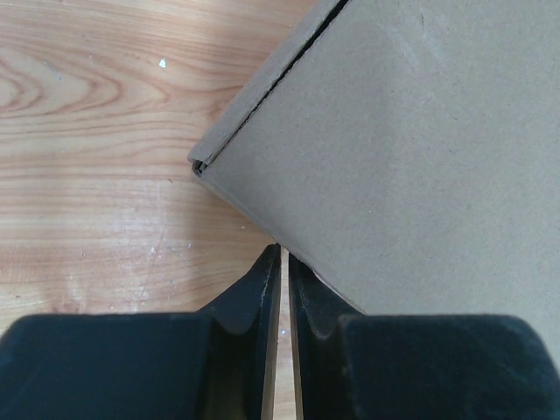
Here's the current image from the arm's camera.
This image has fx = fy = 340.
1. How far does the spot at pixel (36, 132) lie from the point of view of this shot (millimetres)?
135
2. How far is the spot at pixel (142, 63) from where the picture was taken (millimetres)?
141
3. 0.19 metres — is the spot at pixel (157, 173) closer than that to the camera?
Yes.
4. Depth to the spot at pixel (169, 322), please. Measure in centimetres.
3.4
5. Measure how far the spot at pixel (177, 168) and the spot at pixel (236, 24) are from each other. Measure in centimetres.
6.8
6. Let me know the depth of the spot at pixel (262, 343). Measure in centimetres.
8.1
